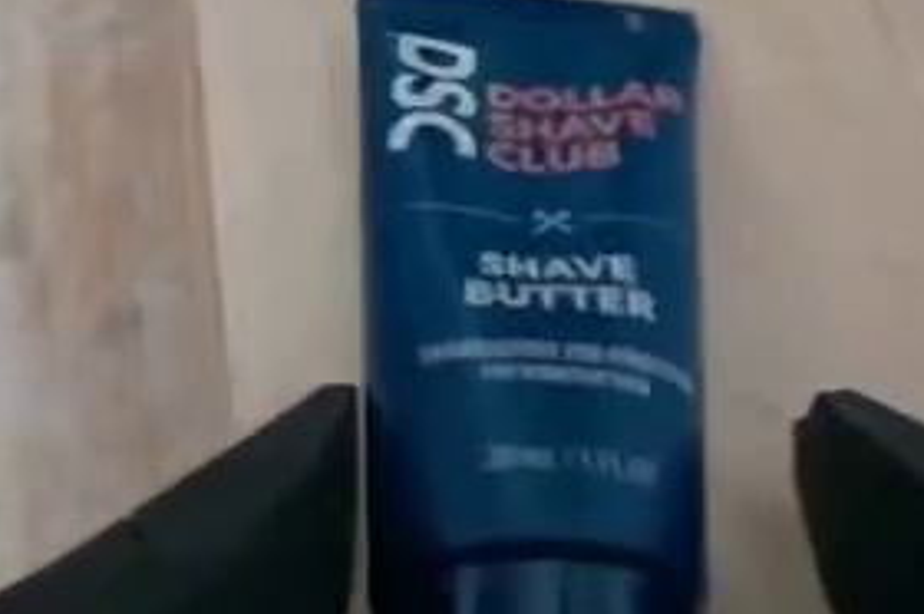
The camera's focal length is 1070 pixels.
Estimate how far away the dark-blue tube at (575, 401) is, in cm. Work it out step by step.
Real size ≈ 3.2 cm
Endpoints: (369, 404), (702, 400)
Size in pixels = √((702 - 369)² + (404 - 400)²) = 333 px
Distance from the camera = focal length · real size / size in pixels = 1070 · 3.2 / 333 = 10.3 cm
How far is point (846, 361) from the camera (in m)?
0.12
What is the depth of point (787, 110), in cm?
13.3
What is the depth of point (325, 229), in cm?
12.4
